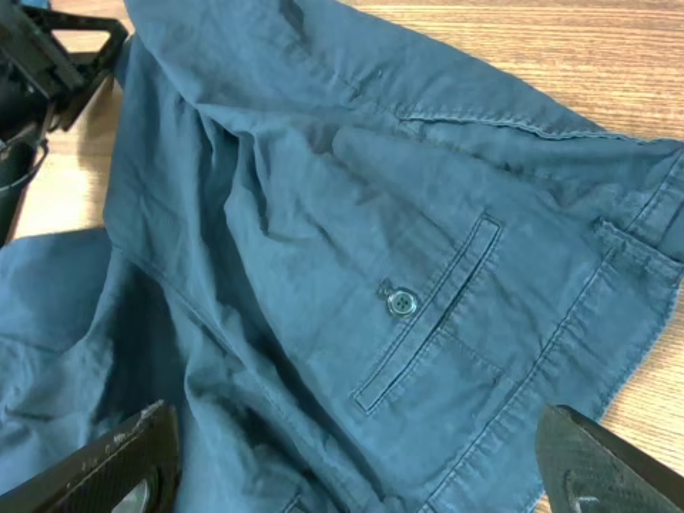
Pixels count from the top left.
- Is the separation between the spot at pixel (248, 409) and the camera under 700 mm?
- Yes
- Distance from the spot at pixel (144, 73) to the spot at pixel (485, 375)? Tell me briefly.
- Just about 320 mm.
- What's the z-distance of the spot at pixel (231, 136) from the camera? Tell me briefly.
- Roughly 320 mm from the viewpoint.
